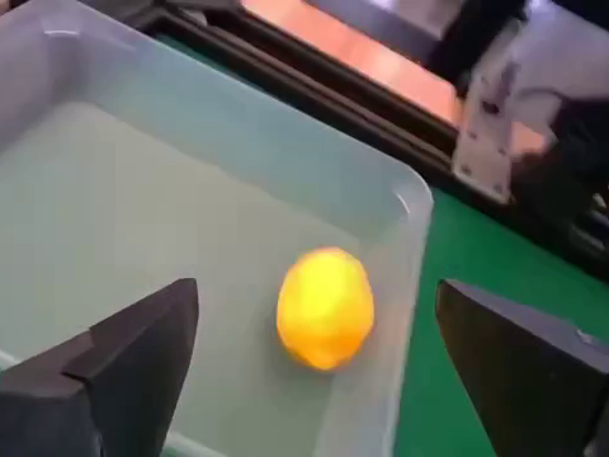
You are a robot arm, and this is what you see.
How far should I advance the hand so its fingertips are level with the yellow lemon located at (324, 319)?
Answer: 7.6 centimetres
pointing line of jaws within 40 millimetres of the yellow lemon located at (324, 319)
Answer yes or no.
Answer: no
